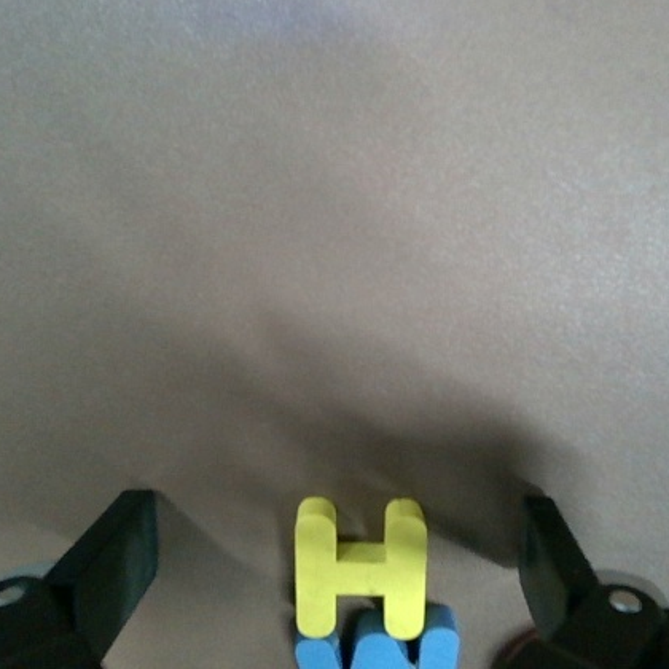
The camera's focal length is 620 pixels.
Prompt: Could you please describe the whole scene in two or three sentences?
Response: A yellow letter H lies near the bottom centre of the view, with a blue letter-like piece partly visible below it and cut off by the edge of the photo. Two dark gripper fingers reach in from the lower left and lower right corners. The rest of the view is a mostly empty greyish-brown surface with soft shadows across it.

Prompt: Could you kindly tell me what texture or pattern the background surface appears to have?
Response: It looks plain, with a fine, slightly speckled grain and no printed pattern.

Prompt: How far would the fingers have to move in a straight line to touch the blue letter at pixel (371, 647)?
Response: About 3 centimeters

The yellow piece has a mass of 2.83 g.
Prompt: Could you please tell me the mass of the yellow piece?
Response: 2.83 g

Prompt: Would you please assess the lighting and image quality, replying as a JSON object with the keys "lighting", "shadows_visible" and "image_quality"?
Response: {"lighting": "dim and uneven", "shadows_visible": true, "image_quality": "slightly soft and grainy"}

